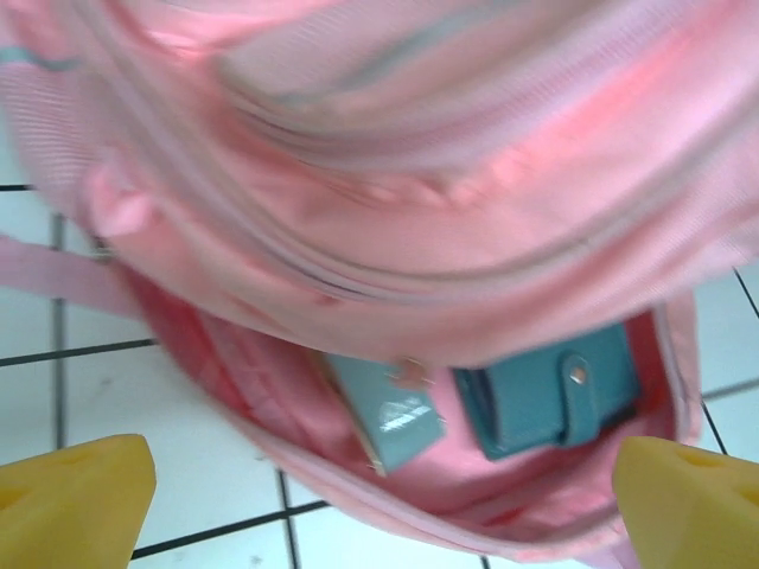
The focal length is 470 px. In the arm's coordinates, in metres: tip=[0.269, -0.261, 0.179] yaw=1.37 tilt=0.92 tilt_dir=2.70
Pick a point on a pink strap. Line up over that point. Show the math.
Pink strap: pixel (38, 269)
Spot straight below the gripper: (282, 481)
Offset right in the picture ≈ -0.138 m
Offset up in the picture ≈ 0.102 m
Picture right, in the arm's axes = (cos(yaw), sin(yaw)) = (cos(1.37), sin(1.37)) = (0.199, 0.980)
Picture up, in the arm's axes = (-sin(yaw), cos(yaw)) = (-0.980, 0.199)
Move = offset right × picture right + offset up × picture up = -0.138 × (0.199, 0.980) + 0.102 × (-0.980, 0.199) = (-0.127, -0.115) m
Target = tip + move = (0.269, -0.261) + (-0.127, -0.115) = (0.142, -0.376) m
Distance to move = √((-0.127)² + (-0.115)²) = 0.171 m
Lined up before moving (within 0.02 m)? 0.171 ≥ 0.02, so no
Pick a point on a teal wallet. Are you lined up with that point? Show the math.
Teal wallet: pixel (557, 394)
Spot straight below the gripper: (282, 481)
Offset right in the picture ≈ 0.137 m
Offset up in the picture ≈ 0.044 m
Picture right, in the arm's axes = (cos(yaw), sin(yaw)) = (cos(1.37), sin(1.37)) = (0.199, 0.980)
Picture up, in the arm's axes = (-sin(yaw), cos(yaw)) = (-0.980, 0.199)
Move = offset right × picture right + offset up × picture up = 0.137 × (0.199, 0.980) + 0.044 × (-0.980, 0.199) = (-0.016, 0.143) m
Target = tip + move = (0.269, -0.261) + (-0.016, 0.143) = (0.253, -0.118) m
Distance to move = √((-0.016)² + 0.143²) = 0.144 m
Lined up (within 0.02 m)? 0.144 ≥ 0.02, so no
